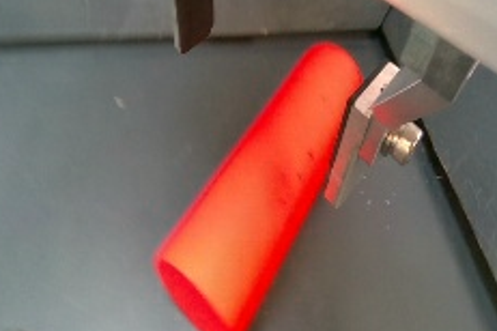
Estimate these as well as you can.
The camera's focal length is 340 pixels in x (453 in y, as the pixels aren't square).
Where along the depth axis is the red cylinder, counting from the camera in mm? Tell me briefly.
149 mm from the camera.
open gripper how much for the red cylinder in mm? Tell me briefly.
roughly 49 mm
